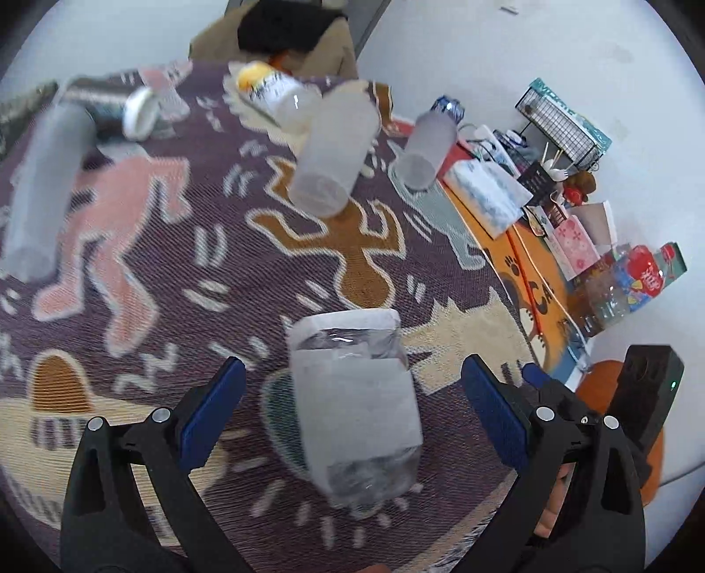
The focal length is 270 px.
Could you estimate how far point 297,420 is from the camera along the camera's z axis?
160 mm

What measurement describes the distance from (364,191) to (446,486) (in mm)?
320

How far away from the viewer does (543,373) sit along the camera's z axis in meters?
0.210

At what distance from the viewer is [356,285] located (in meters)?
0.236

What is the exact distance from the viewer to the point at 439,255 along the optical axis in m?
0.308

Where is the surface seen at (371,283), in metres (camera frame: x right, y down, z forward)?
(0.017, 0.001, 0.244)

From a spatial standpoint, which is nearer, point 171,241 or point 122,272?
point 122,272

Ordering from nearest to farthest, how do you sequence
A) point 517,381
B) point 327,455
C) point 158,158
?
point 327,455 → point 158,158 → point 517,381

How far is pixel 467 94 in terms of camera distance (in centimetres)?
84.1

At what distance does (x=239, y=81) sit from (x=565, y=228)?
74.7 centimetres

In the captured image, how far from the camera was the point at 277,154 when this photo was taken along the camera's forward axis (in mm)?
283

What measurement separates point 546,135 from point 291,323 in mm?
802

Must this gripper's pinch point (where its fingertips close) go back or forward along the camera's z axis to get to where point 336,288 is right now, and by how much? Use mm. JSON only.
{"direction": "forward", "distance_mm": 96}

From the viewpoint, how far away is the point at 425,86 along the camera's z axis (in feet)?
3.295

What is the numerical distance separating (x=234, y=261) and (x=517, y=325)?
12.90 inches

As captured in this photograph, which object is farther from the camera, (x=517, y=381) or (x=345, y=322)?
(x=517, y=381)

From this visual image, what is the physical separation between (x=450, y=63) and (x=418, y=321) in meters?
1.235

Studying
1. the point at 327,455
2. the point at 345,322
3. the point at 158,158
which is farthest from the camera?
the point at 158,158

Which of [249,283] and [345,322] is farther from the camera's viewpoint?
[249,283]

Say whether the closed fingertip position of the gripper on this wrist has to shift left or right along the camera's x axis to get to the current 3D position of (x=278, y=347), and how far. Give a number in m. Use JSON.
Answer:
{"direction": "left", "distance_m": 0.051}

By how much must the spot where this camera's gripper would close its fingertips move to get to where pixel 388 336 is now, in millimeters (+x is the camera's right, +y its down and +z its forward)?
(19, -6, 11)

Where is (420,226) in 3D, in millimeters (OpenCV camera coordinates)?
(83, -68, 321)

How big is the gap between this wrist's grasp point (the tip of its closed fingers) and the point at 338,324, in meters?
0.016

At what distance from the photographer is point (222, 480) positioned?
4.67 inches

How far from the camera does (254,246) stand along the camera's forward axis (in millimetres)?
212

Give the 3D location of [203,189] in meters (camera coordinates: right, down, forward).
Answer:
(-0.140, -0.087, 0.216)

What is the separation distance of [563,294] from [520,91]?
0.754 metres
